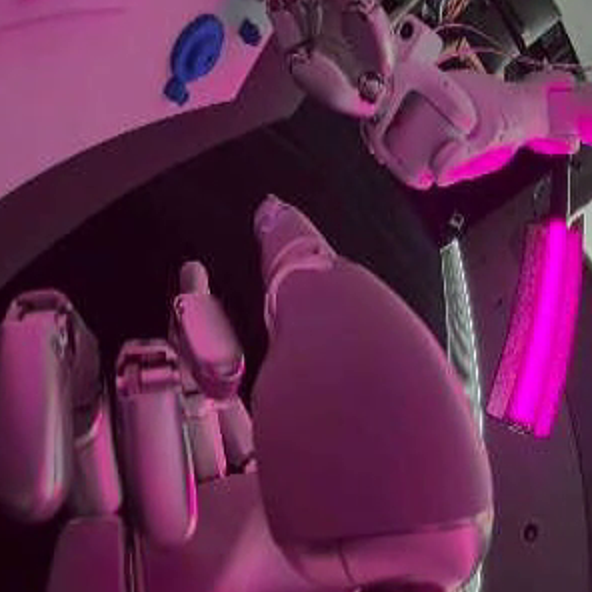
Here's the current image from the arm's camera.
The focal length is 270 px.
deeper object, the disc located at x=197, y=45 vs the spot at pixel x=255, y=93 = the spot at pixel x=255, y=93
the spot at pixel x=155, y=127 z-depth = 27 centimetres
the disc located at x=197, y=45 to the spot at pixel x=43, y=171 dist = 16 centimetres
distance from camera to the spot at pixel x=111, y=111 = 18 centimetres
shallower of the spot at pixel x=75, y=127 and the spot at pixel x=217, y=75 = the spot at pixel x=75, y=127
